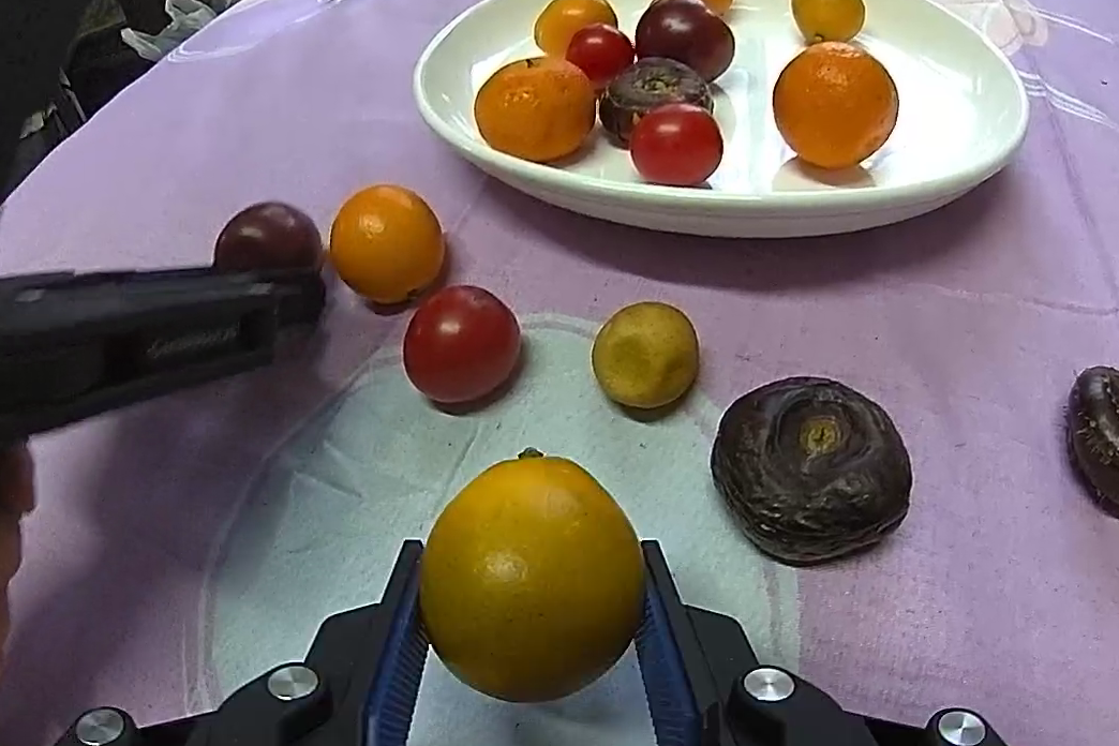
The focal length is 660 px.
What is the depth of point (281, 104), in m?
0.337
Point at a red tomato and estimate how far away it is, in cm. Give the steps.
Location: (460, 343)
Edges: (418, 390), (505, 303)
Size in the image = sqrt((505 - 418)**2 + (390 - 303)**2) = 123 px
Real size ~ 3.3 cm
Depth = focal length * real size / size in the image = 660 * 3.3 / 123 = 17.7 cm
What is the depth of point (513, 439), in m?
0.175
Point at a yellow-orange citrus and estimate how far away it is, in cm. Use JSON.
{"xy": [530, 590], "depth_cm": 9.4}
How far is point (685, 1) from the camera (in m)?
0.231
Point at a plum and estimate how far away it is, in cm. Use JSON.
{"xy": [268, 235], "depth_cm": 20.3}
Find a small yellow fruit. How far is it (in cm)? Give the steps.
Location: (642, 354)
Edges: (646, 301), (646, 417)
Size in the image = 417 - 301 = 116 px
Real size ~ 2.9 cm
Depth = focal length * real size / size in the image = 660 * 2.9 / 116 = 16.5 cm
